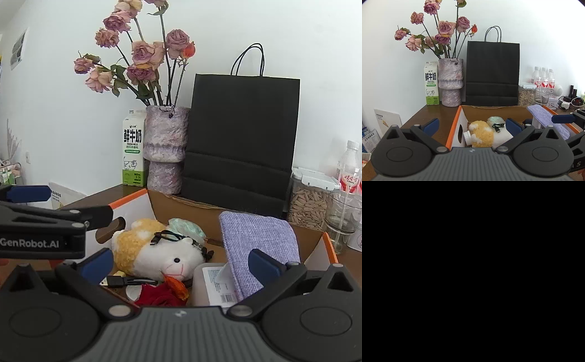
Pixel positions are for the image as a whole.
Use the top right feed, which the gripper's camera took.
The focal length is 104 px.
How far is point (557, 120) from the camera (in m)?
0.157
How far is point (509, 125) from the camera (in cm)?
12.2
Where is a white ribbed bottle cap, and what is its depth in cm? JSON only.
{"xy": [467, 138], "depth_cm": 23.9}
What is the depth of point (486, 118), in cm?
36.8
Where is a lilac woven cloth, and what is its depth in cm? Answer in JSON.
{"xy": [544, 118], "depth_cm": 21.1}
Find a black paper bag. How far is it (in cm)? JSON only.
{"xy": [493, 72], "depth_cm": 47.4}
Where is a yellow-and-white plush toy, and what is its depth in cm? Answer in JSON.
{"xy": [483, 133], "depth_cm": 22.5}
